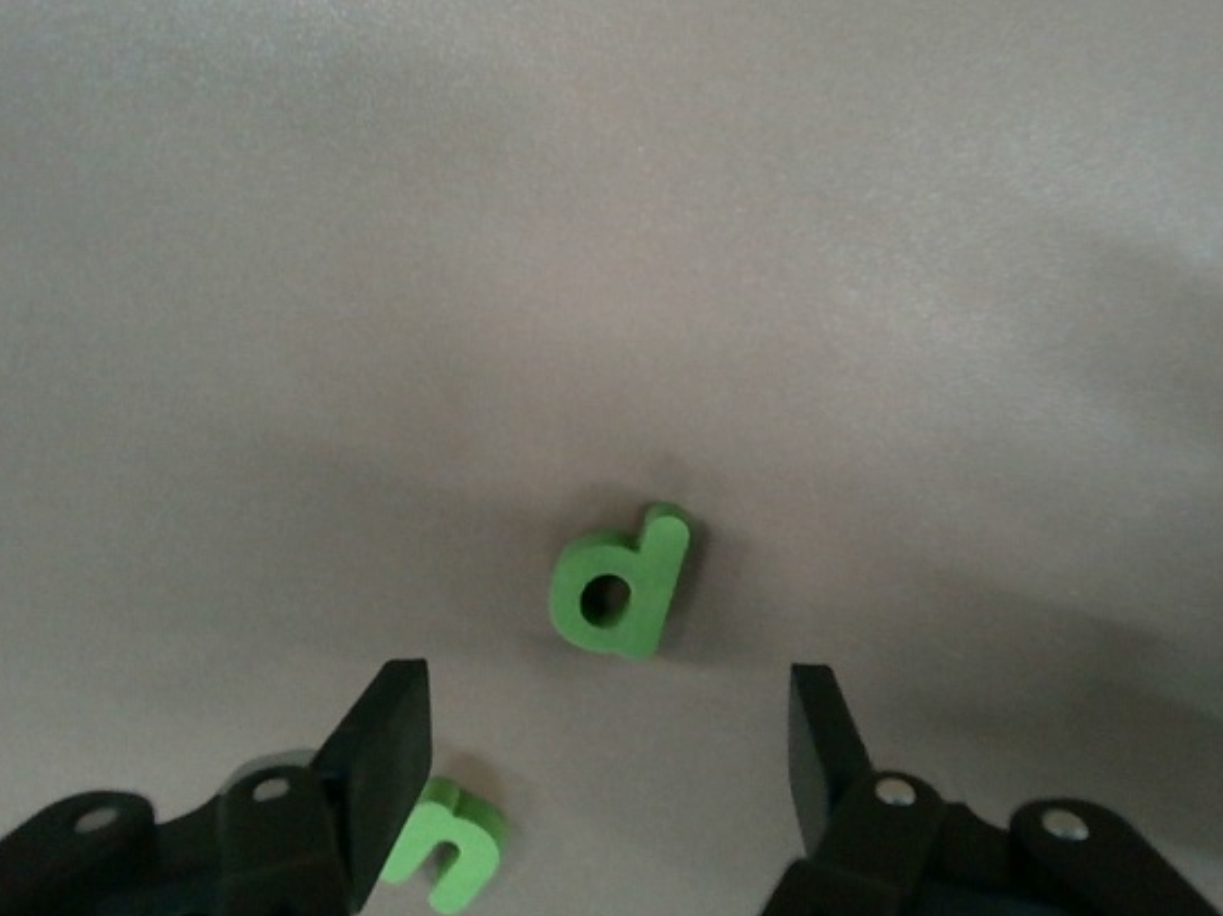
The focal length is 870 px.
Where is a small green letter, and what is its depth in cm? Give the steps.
Pixel: (612, 590)
Edge pixels: (561, 555), (672, 591)
Size in the image = √((672 − 561)² + (591 − 555)²) = 117 px
True size ≈ 2.3 cm
Distance = focal length × true size / size in the image = 870 × 2.3 / 117 = 17.1 cm
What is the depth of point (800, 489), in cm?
17.7
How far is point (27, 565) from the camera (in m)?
0.175
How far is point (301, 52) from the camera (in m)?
0.154
